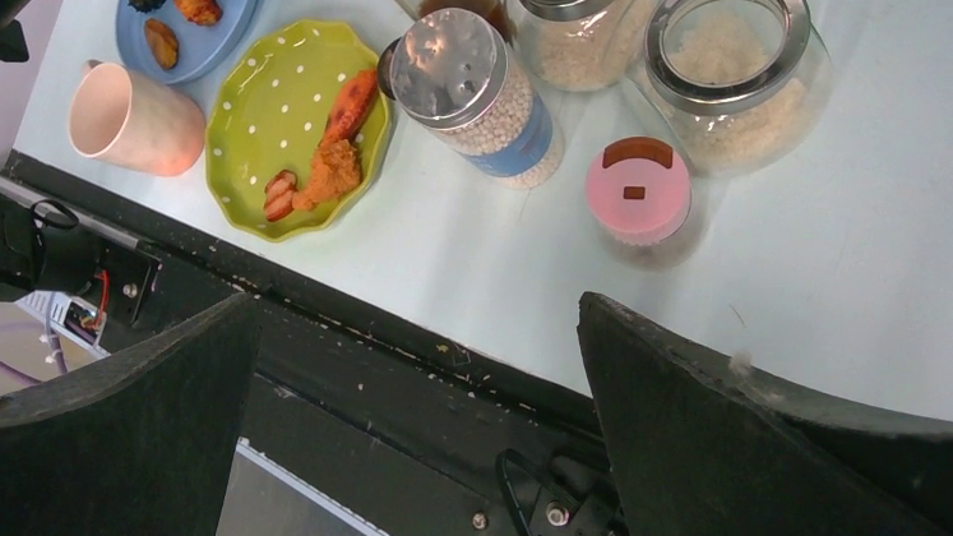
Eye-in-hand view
Input: By the rule that equal-sized things look smaller with distance, which of two equal-sized objects at these positions would seem smallest, the pink-lidded jar at (639, 190) or the cup?
Output: the cup
Input: Would the silver-lidded jar at (458, 79) need a longer hook than the cup to pull it in to the camera?
Output: no
Input: Which direction, right or left, would a camera pan that heads toward the cup?
Output: left
Input: Counting objects from the left edge of the photo, would the silver-lidded jar at (458, 79) be counted before the pink-lidded jar at (639, 190)?
Output: yes
Input: Starting at the silver-lidded jar at (458, 79) in the picture, which direction, left or right, leads horizontally to the cup?
Output: left
